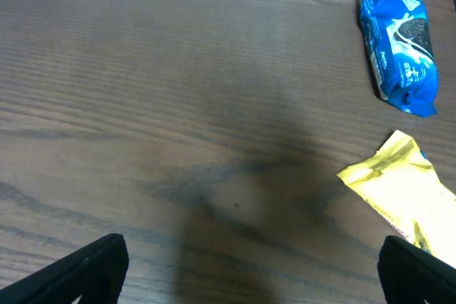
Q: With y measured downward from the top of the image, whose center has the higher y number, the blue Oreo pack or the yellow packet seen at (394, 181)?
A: The yellow packet.
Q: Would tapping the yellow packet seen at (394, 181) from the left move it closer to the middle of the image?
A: No.
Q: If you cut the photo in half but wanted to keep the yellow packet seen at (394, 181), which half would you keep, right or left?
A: Right.
